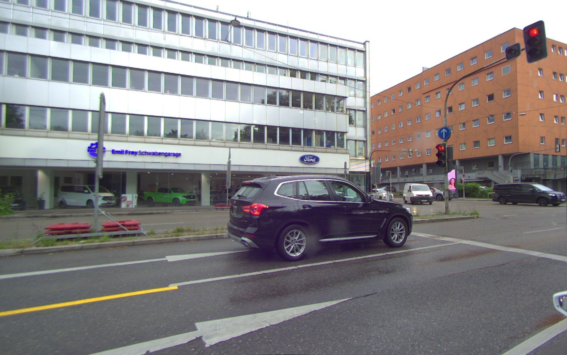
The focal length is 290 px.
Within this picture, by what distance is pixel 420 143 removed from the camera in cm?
6845

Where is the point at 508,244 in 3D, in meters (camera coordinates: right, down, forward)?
(5.55, 1.56, 7.25)

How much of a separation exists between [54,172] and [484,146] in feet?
215

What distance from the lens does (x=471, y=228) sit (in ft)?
31.6

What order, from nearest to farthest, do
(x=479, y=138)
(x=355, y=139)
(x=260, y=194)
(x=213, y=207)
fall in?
(x=260, y=194), (x=213, y=207), (x=355, y=139), (x=479, y=138)

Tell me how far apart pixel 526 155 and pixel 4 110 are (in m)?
69.3

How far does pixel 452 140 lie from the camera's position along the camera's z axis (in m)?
60.6

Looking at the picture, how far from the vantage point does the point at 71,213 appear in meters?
18.0

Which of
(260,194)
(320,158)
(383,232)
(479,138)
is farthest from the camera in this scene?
(479,138)

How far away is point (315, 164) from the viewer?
28.3 m

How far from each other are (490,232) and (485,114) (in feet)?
186

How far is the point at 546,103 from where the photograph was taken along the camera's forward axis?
5319 centimetres

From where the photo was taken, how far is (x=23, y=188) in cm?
2711

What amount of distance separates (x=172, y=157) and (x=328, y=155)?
1445 centimetres

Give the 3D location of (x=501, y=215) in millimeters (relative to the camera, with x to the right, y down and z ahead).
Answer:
(10301, 1636, 13844)

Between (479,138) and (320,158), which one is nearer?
(320,158)

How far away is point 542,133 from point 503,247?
6248 centimetres

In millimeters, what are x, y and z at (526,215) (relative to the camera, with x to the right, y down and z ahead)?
(11164, 1604, 13467)

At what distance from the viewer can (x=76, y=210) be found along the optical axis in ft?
61.1

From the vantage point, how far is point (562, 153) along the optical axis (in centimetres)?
5476

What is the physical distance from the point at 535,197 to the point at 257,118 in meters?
24.5

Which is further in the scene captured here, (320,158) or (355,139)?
(355,139)

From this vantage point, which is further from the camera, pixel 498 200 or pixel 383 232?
pixel 498 200
